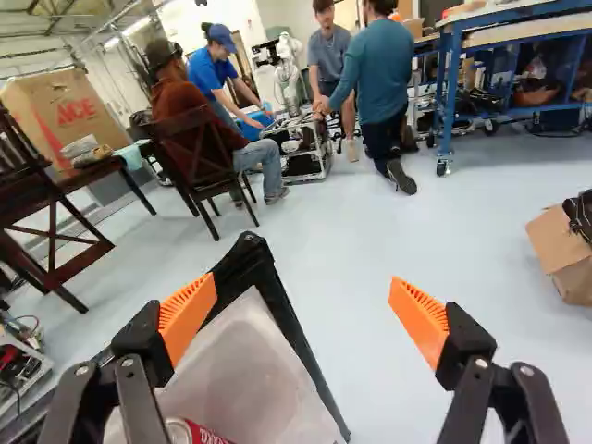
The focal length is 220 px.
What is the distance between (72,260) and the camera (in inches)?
51.71

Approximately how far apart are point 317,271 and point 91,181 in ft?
5.594

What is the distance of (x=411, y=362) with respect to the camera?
2.645 ft

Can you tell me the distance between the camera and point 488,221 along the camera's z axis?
1262mm

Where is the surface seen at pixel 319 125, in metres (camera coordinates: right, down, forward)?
(0.132, -0.995, 2.065)

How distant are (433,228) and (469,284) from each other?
42.3 centimetres

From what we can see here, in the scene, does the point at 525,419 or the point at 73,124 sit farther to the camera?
the point at 73,124

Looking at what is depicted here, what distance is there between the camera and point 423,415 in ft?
2.234

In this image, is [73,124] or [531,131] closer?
[73,124]

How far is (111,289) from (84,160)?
3.041 feet

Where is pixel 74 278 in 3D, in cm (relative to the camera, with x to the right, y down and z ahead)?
(-198.2, 40.7, 184.1)

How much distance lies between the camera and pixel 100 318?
1.370 m

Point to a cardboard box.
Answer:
(562, 254)

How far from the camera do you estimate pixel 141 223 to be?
246.3 cm

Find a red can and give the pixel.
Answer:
[189, 431]

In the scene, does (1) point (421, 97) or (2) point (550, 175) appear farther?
(1) point (421, 97)

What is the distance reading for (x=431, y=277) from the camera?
1065 mm

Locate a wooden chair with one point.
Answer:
[199,153]

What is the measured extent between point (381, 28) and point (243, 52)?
5309mm

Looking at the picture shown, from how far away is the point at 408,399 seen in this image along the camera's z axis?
2.373 ft
